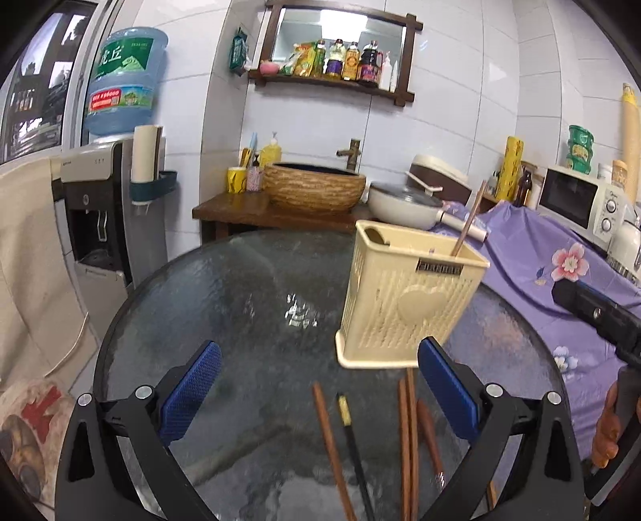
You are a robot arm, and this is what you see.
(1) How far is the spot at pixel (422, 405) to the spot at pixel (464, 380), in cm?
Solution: 19.1 cm
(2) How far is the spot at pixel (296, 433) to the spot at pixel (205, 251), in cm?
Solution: 41.2 cm
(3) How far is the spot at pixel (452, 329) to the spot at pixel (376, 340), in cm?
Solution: 9.7 cm
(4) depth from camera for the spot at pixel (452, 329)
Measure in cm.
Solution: 25.8 cm
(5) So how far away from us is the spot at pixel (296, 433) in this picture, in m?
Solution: 0.193 m
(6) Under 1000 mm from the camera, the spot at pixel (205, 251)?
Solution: yes
